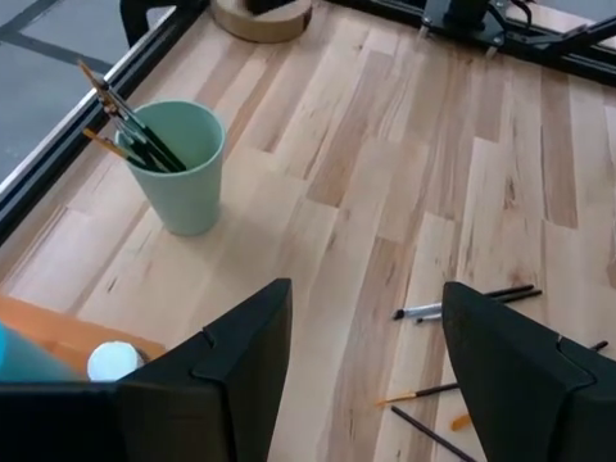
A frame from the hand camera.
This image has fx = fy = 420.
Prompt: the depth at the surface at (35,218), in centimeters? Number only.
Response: 39.9

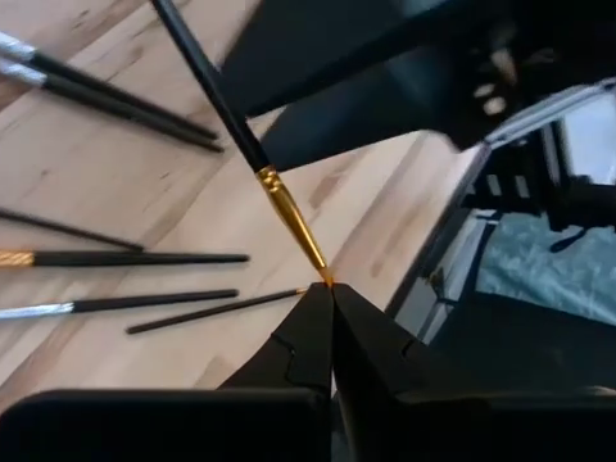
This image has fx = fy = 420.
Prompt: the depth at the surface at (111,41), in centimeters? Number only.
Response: 20.7

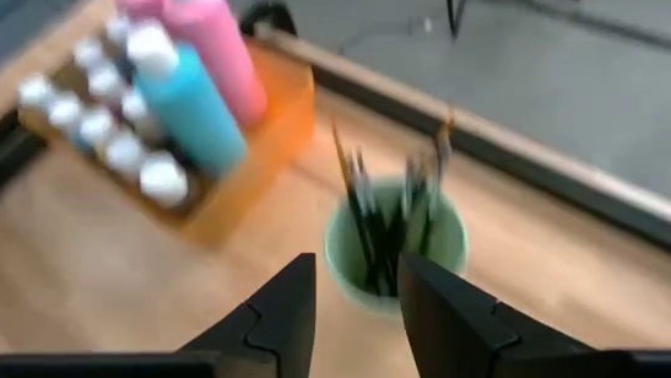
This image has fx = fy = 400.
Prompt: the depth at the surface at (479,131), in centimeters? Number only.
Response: 36.5

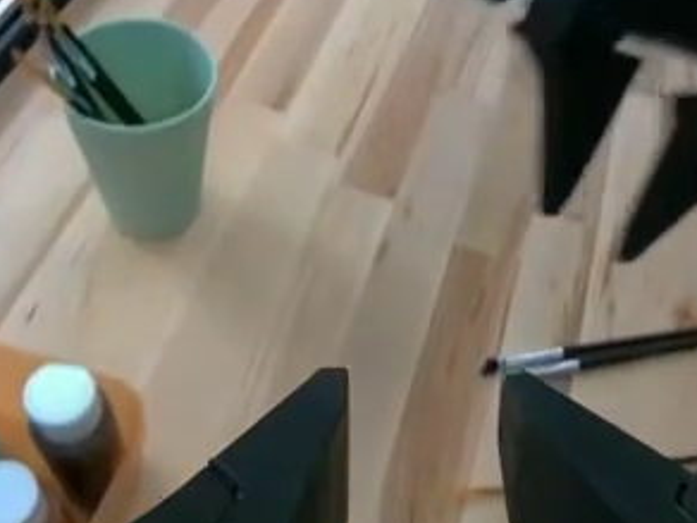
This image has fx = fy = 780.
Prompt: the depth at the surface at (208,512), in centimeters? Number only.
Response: 6.6

